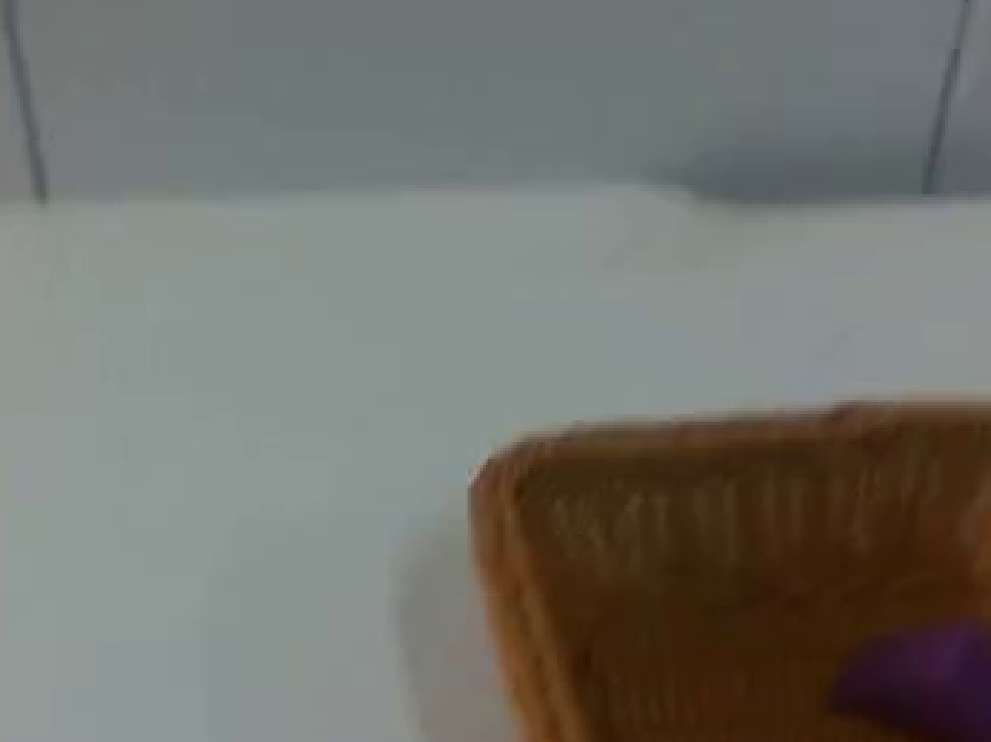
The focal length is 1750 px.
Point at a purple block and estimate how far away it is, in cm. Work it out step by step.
Position in the image: (941, 683)
Opposite edges: (931, 741), (974, 623)
Apparent size = √((974 − 931)² + (741 − 623)²) = 126 px
Actual size ≈ 3.8 cm
Distance from the camera = focal length × actual size / apparent size = 1750 × 3.8 / 126 = 52.8 cm
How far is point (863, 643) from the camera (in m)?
0.569
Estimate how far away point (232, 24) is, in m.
0.765
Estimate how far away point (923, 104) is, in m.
0.797
